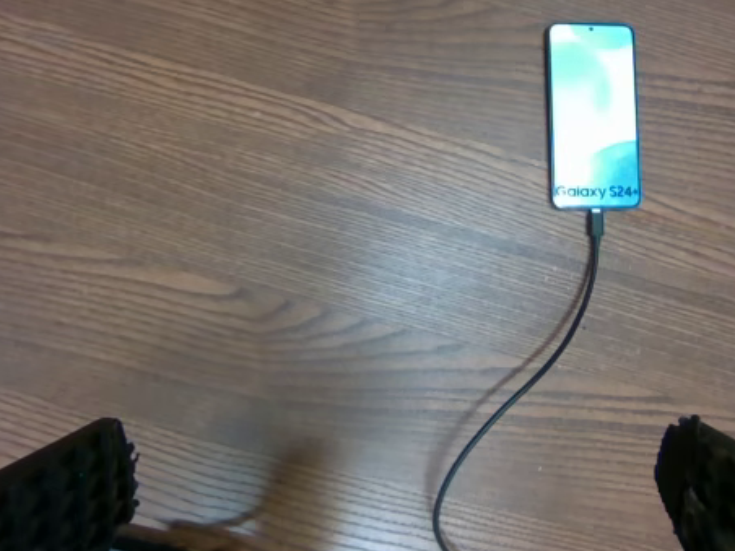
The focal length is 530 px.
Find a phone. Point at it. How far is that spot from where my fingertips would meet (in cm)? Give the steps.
Where the fingertips would meet: pixel (381, 451), depth ≈ 9.5 cm
Phone: pixel (592, 95), depth ≈ 43.6 cm
Forward = object depth − fingertip depth = 43.6 − 9.5 = 34.1 cm
Right of the fingertips ≈ 17.2 cm
Down from the fingertips ≈ -17.4 cm
Straight-line distance = √(forward² + right² + down²) = √(34.1² + 17.2² + (-17.4)²) = 42.0 cm
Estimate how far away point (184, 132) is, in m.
0.419
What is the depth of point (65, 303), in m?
0.404
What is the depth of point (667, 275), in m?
0.441
